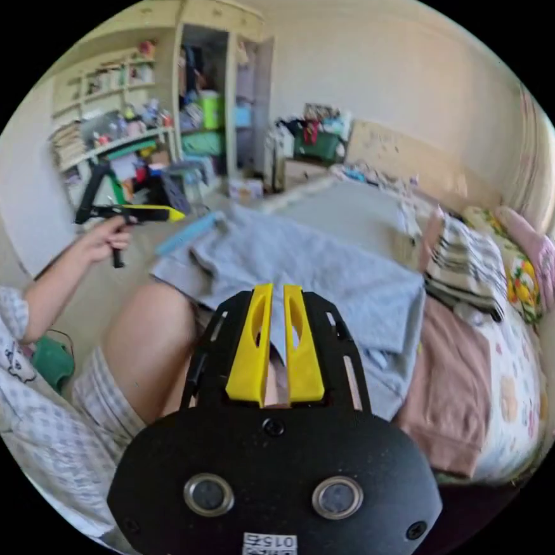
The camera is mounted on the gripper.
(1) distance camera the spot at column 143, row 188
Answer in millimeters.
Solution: Somewhere near 2526 mm.
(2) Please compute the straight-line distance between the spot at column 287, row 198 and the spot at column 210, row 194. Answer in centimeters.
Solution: It comes to 249.6 cm.
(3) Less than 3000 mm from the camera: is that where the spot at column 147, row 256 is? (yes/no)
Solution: Yes.
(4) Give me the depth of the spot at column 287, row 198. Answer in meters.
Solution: About 1.309 m from the camera.
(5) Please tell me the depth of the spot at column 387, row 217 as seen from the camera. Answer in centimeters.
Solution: Its depth is about 123.7 cm.
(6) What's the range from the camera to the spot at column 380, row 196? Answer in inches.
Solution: Maybe 65.1 in.
